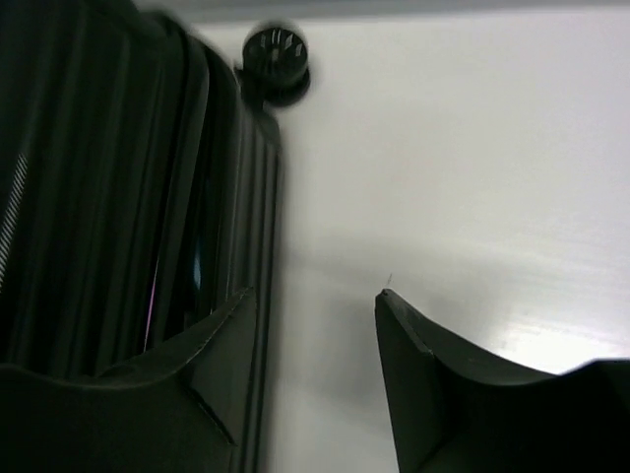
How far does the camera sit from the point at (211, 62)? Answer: About 0.219 m from the camera.
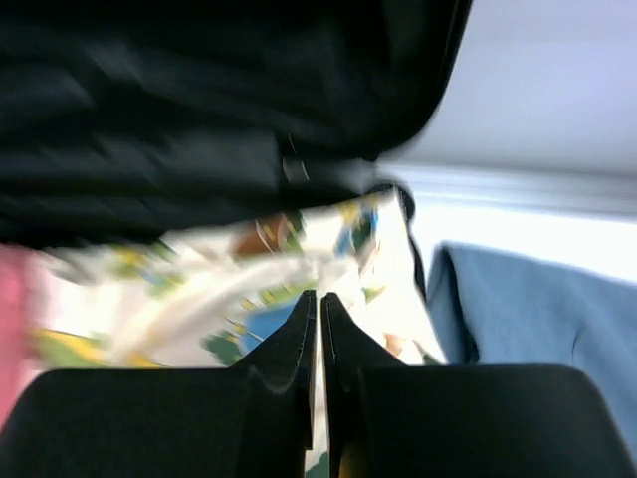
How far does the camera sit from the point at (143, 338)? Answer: About 0.260 m from the camera.
